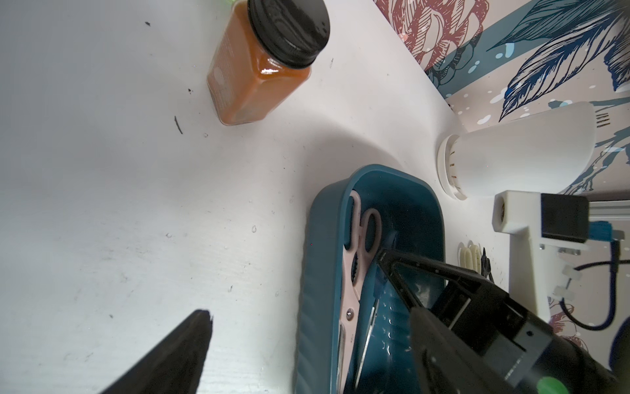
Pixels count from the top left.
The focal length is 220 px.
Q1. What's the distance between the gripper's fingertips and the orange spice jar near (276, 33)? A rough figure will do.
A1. 12 centimetres

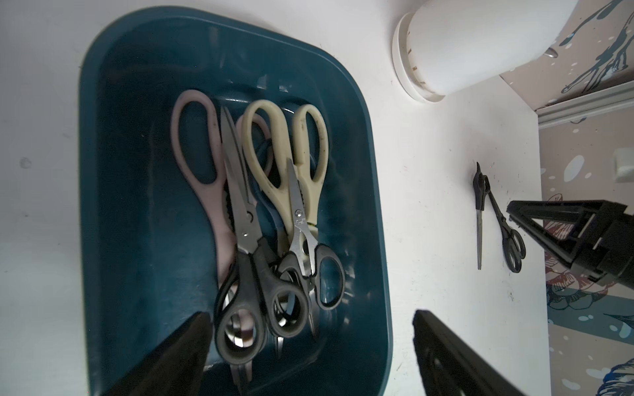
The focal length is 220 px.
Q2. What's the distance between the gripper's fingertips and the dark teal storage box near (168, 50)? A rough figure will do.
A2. 15 centimetres

